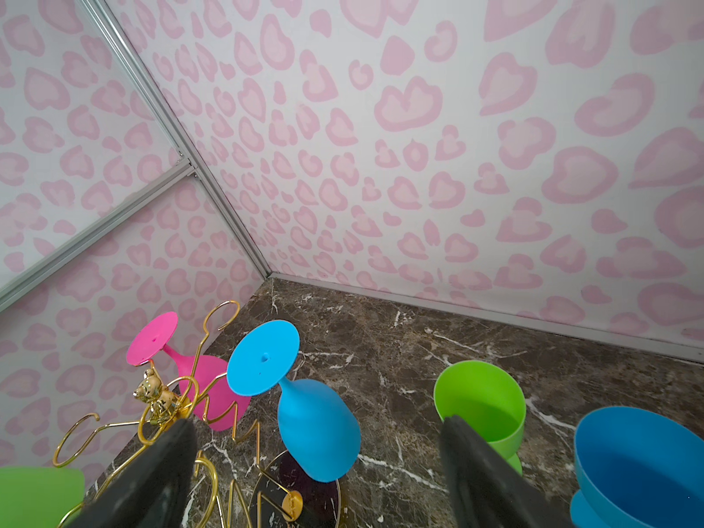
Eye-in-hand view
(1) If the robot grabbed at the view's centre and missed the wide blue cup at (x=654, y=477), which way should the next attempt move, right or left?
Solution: right
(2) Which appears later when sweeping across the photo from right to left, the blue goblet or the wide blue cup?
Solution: the blue goblet
